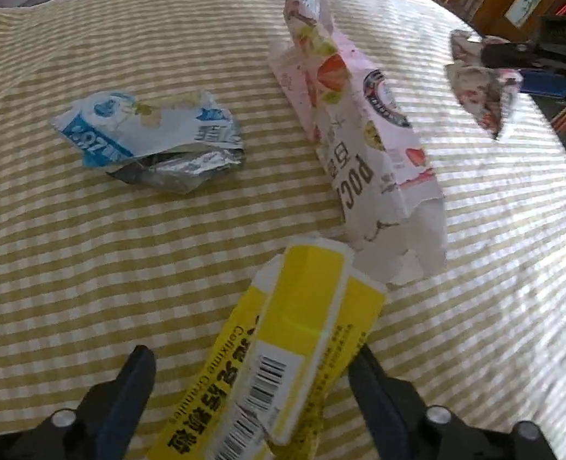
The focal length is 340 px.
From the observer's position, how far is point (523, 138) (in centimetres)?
26.8

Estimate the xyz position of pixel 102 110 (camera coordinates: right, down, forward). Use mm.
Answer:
(-79, -56, 129)

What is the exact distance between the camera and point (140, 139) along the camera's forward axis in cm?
13.1

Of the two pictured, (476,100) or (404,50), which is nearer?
(476,100)

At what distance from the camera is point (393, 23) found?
293 millimetres

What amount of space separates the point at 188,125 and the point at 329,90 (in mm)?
66

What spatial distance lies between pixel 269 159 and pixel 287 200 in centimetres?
2.6

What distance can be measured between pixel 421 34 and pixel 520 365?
327 millimetres

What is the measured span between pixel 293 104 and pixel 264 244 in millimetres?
92

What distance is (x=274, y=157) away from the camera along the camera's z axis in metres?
0.179

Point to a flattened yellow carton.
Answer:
(272,401)

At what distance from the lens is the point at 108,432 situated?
0.064m

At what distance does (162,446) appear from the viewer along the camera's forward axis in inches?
3.72

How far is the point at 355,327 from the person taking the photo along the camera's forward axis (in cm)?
9.2

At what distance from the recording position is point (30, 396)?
10.2 cm

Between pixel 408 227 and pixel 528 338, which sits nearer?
pixel 408 227

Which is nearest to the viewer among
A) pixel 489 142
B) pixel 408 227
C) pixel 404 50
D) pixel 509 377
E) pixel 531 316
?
pixel 408 227

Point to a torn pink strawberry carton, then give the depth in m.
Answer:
[354, 128], 0.139 m

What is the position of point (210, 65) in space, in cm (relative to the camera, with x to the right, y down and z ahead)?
(-4.6, -11.1, 20.2)
